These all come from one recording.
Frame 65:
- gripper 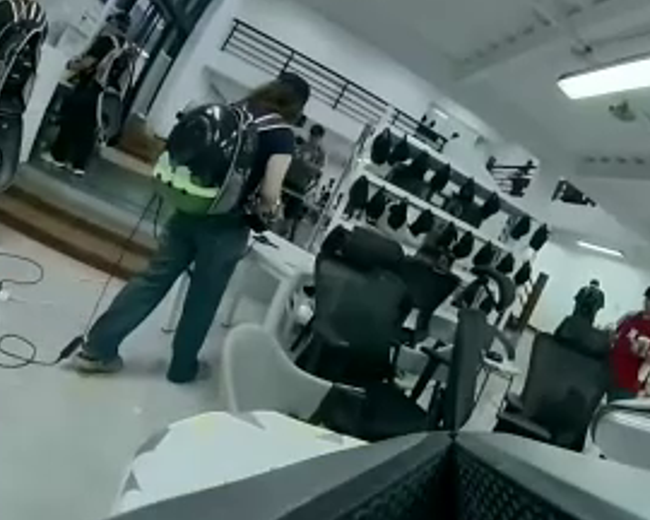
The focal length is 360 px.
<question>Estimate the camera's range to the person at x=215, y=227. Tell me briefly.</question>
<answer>1.69 m from the camera.</answer>
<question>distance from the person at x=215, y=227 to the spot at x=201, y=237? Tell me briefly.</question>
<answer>Estimated: 0.08 m.</answer>
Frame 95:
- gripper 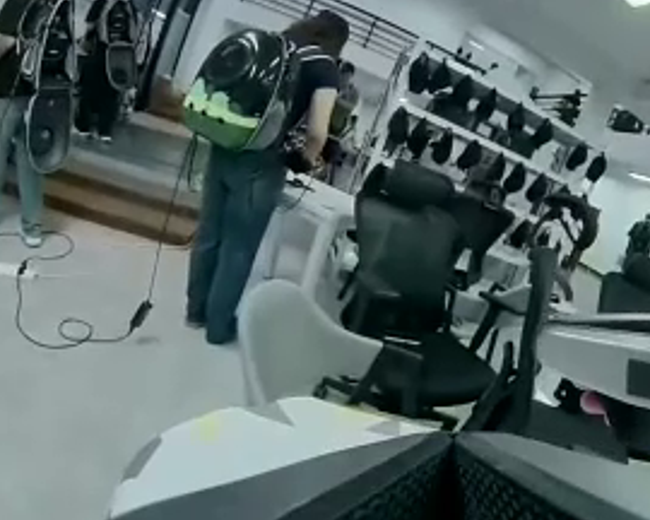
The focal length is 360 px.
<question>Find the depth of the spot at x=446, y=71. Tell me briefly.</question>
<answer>Estimated at 2.20 m.</answer>
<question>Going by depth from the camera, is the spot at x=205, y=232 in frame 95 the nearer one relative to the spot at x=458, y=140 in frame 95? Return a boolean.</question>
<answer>True</answer>
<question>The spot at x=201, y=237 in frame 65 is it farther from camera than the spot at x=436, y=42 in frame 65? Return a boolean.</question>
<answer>False</answer>
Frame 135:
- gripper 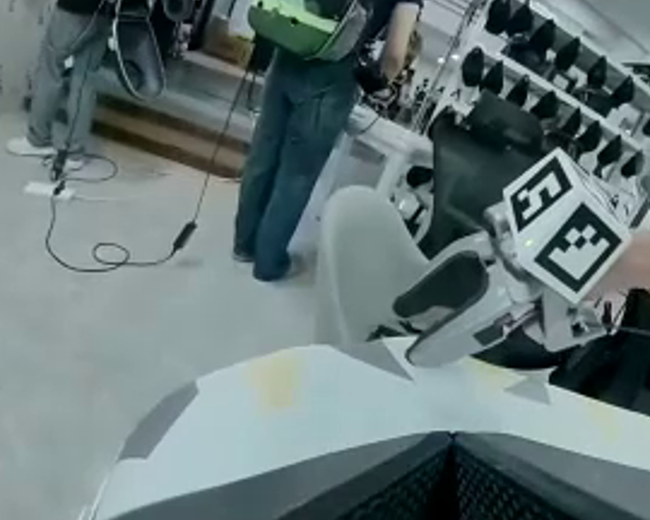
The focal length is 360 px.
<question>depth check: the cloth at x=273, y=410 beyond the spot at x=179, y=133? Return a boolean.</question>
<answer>False</answer>
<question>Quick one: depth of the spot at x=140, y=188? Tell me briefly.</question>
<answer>Around 1.95 m.</answer>
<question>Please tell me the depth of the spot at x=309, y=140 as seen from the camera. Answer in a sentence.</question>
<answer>The spot at x=309, y=140 sits about 1.31 m away.</answer>
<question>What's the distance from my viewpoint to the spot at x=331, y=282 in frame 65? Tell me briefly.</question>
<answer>Close to 1.71 m.</answer>
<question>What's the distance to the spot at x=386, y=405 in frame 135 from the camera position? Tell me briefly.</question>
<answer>Looks like 0.28 m.</answer>
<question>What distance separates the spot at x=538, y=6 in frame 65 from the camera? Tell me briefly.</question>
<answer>1.71 m from the camera.</answer>
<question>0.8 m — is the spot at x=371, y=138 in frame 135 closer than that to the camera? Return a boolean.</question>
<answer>False</answer>
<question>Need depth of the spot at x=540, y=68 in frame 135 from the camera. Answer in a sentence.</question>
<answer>The depth is 1.94 m.</answer>
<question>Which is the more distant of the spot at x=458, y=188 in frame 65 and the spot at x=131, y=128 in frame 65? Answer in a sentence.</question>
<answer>The spot at x=131, y=128 in frame 65 is deeper.</answer>
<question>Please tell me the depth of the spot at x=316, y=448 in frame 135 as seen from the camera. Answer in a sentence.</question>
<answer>It's 0.24 m away.</answer>
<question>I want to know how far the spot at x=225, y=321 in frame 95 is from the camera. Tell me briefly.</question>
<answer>Roughly 1.74 m.</answer>
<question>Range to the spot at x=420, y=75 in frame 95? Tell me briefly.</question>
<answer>Somewhere near 2.24 m.</answer>
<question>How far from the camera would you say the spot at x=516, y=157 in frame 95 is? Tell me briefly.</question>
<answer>2.42 m, roughly.</answer>
